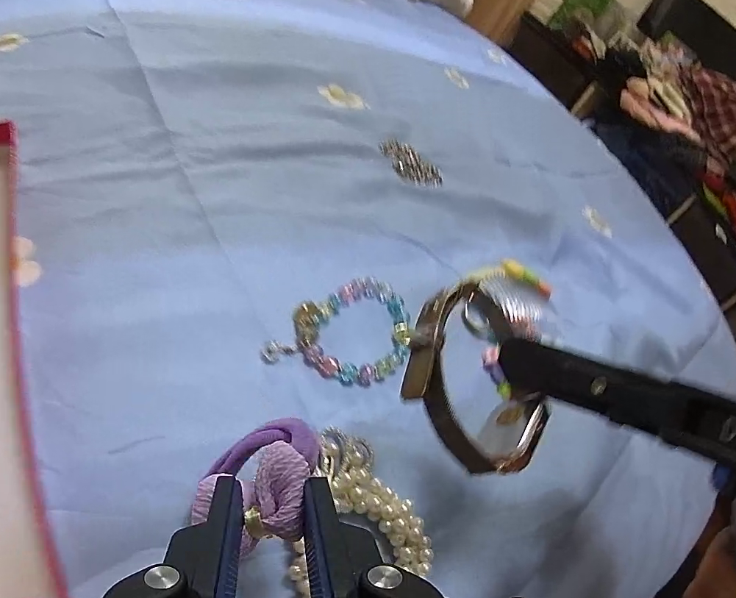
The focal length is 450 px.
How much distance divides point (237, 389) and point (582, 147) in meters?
0.75

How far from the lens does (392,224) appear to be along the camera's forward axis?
0.30 m

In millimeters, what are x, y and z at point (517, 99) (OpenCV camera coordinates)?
(273, -349, 710)

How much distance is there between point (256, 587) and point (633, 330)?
1.139 feet

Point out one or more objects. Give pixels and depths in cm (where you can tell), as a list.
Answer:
- red-rimmed tray [10, 362]: 13.7 cm
- pearl bracelet [380, 510]
- purple bow hair tie [269, 472]

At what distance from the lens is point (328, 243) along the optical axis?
262 millimetres

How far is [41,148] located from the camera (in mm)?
218

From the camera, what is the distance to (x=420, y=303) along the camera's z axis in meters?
0.26

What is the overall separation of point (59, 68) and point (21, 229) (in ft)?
0.64

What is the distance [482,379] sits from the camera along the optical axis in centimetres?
24.8

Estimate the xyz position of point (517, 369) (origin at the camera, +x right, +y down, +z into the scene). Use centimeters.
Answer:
(5.6, 2.4, 16.1)

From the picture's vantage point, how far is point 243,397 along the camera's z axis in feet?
0.58

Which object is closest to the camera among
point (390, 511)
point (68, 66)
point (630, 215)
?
point (390, 511)

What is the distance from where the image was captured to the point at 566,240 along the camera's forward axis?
1.348 feet

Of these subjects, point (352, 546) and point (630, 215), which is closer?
point (352, 546)

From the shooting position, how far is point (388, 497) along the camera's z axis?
165 mm

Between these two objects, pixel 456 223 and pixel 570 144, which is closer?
pixel 456 223

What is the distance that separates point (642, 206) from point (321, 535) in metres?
0.80
